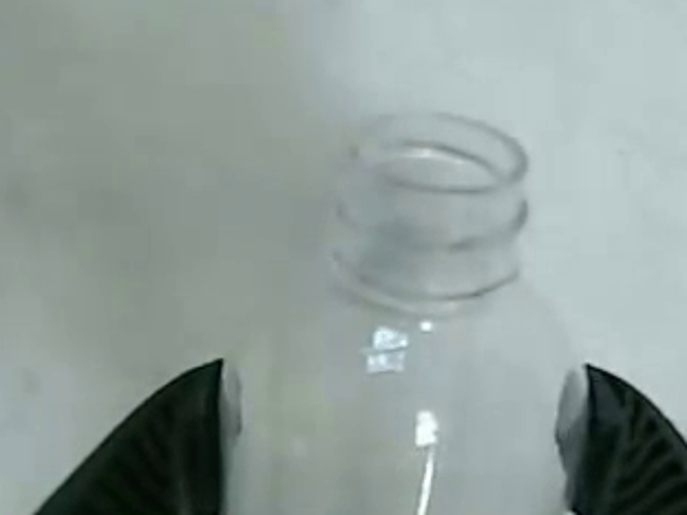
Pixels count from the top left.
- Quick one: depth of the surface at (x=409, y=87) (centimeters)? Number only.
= 14
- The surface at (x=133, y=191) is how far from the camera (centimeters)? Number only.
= 15
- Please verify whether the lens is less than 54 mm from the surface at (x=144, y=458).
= No
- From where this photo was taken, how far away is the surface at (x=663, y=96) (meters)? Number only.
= 0.13
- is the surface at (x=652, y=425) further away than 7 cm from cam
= Yes
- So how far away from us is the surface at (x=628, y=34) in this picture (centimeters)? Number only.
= 13
